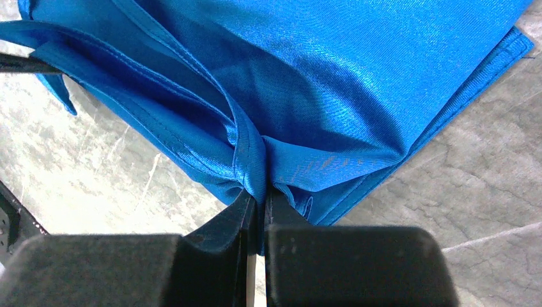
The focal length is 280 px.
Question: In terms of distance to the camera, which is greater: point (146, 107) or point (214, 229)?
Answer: point (146, 107)

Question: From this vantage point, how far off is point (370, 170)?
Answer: about 12.7 cm

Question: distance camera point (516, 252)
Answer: about 11.8 cm

